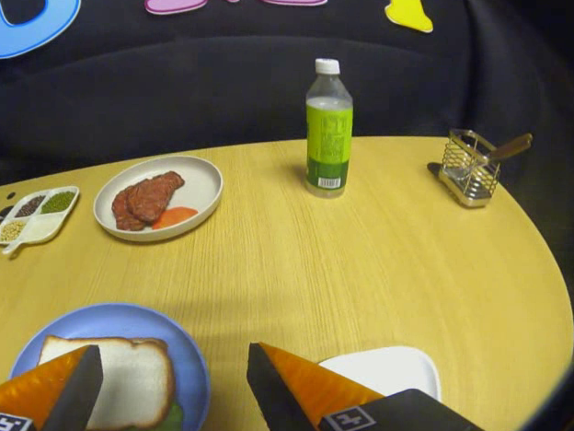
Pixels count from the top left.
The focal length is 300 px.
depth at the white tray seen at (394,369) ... 232 mm
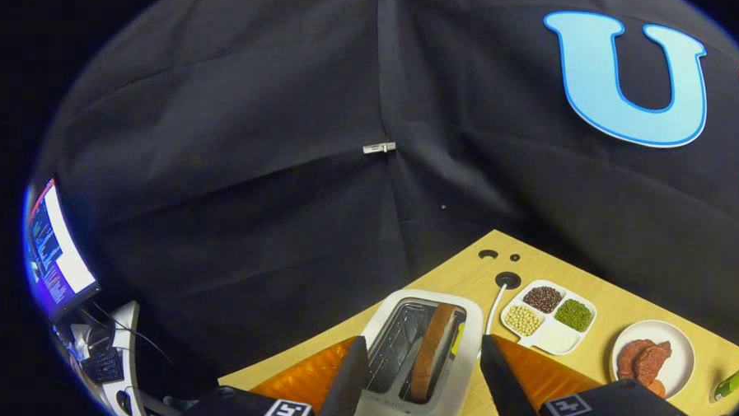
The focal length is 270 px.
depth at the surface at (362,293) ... 925 mm
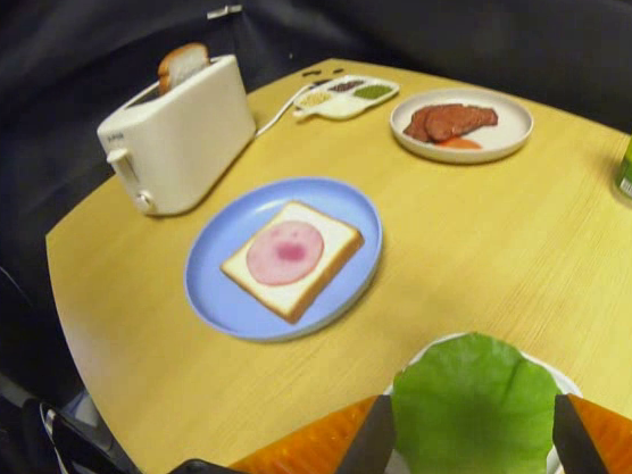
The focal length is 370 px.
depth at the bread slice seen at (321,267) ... 334 mm
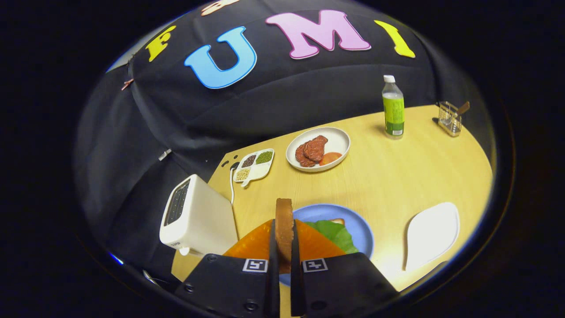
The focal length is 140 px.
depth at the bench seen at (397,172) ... 270 mm
